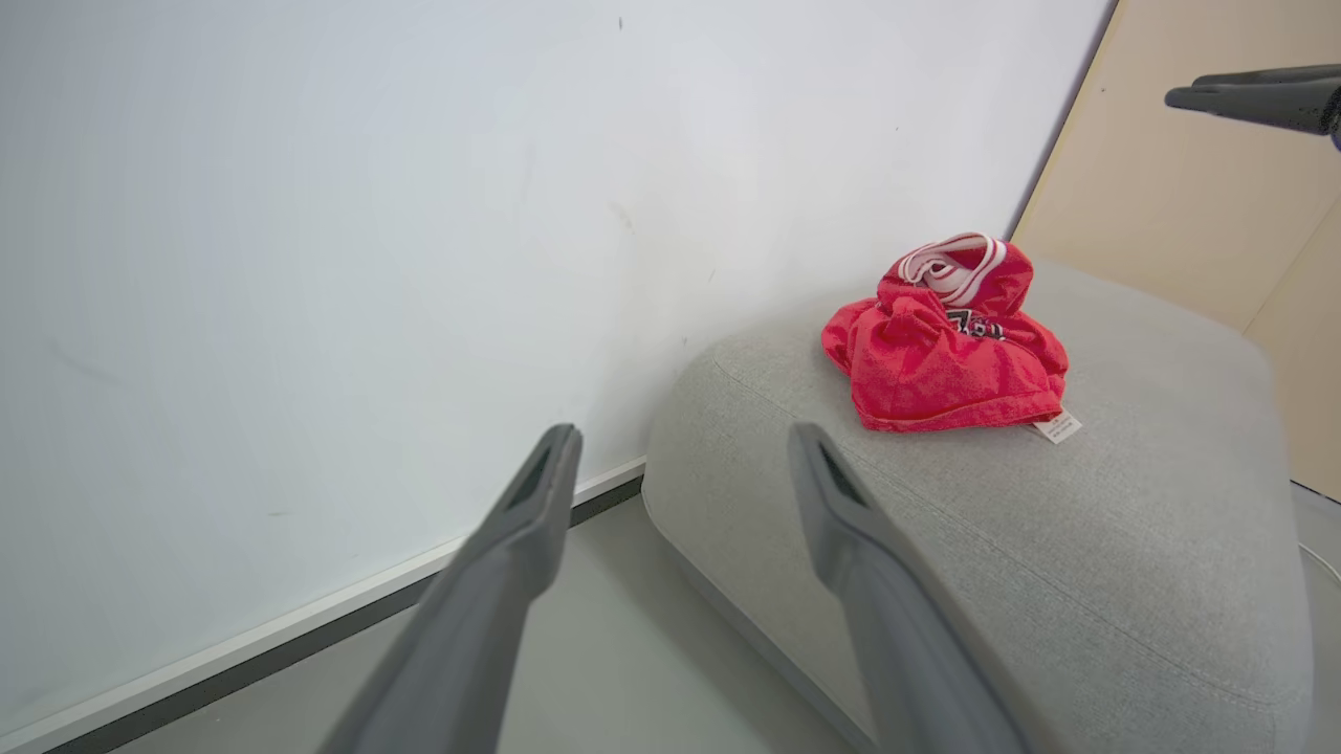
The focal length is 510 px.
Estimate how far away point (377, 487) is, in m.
0.497
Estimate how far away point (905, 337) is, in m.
0.422
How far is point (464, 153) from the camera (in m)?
0.401
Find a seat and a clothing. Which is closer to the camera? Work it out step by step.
Seat: pixel (1048, 546), depth ≈ 35.0 cm
Clothing: pixel (948, 357), depth ≈ 39.8 cm
Comparison: 35.0 < 39.8
Closer to the camera: seat
